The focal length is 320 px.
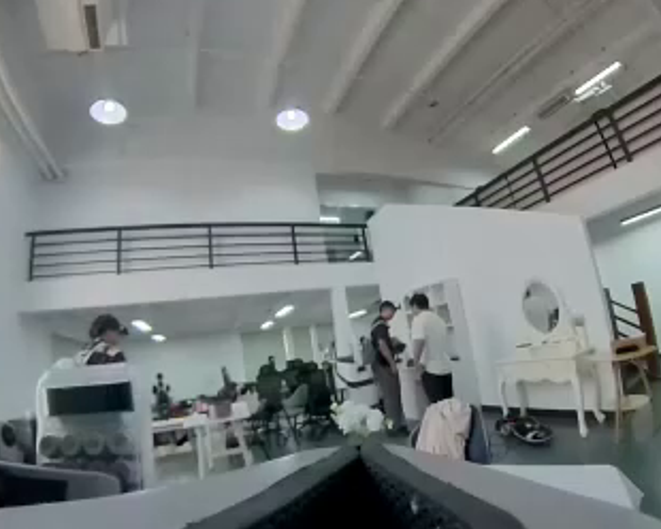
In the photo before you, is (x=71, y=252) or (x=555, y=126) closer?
(x=71, y=252)

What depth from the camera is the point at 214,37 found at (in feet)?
15.469

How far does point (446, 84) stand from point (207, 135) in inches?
197.38

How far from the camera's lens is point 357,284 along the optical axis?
18.936 ft

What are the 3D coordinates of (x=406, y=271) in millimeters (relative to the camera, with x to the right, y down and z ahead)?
(1251, 117, 5202)

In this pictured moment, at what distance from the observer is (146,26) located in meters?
4.106

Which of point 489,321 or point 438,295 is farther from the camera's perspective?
point 438,295

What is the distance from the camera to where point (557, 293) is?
9.229ft

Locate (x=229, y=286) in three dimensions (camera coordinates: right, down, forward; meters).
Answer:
(-1.637, 0.349, 5.088)

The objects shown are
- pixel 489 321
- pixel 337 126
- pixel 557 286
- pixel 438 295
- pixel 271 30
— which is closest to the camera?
pixel 557 286

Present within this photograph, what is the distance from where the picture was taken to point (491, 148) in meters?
8.141

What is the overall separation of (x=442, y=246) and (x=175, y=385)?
6216 mm

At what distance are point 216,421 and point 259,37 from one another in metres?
5.746

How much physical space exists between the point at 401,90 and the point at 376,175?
1.958m

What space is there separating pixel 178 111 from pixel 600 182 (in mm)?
7351

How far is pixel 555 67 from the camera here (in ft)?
17.745

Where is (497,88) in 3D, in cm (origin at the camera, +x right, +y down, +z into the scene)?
(355.7, -390.6, 604.5)

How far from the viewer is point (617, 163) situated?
3.350 m

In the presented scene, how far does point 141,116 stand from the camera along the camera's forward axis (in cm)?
569.9

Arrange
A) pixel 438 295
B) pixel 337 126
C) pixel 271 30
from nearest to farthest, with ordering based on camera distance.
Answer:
pixel 438 295, pixel 271 30, pixel 337 126

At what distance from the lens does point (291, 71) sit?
5.756 m

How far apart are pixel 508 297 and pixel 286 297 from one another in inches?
141.84

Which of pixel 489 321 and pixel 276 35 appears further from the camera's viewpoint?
pixel 276 35
